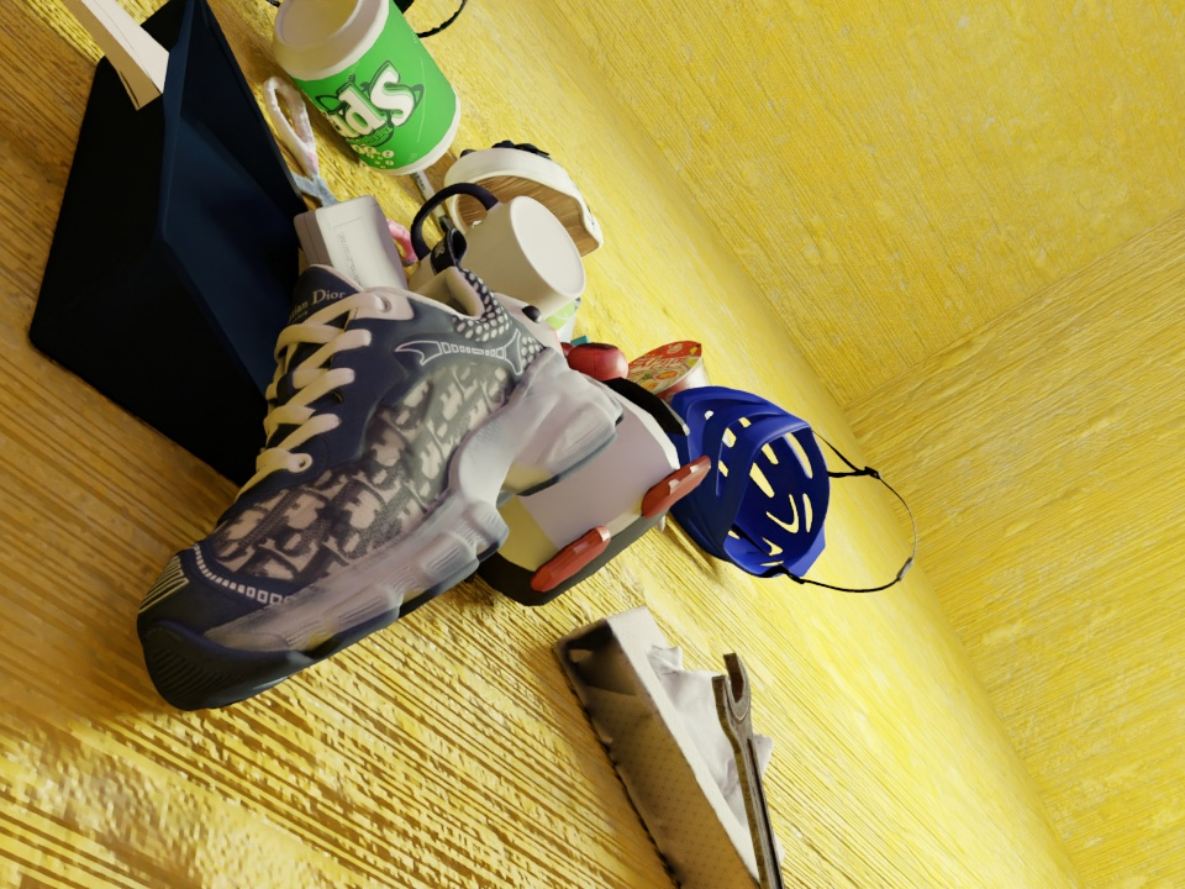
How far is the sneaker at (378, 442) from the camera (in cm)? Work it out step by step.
Edges: (150, 678), (528, 306)
True span parallel to the image plane ≈ 21.0 cm
Span in the image = sqrt((528 - 150)^2 + (678 - 306)^2) = 530 px
Focal length ≈ 1130 px
Depth = focal length * true span / span in the image = 1130 * 21.0 / 530 = 44.8 cm
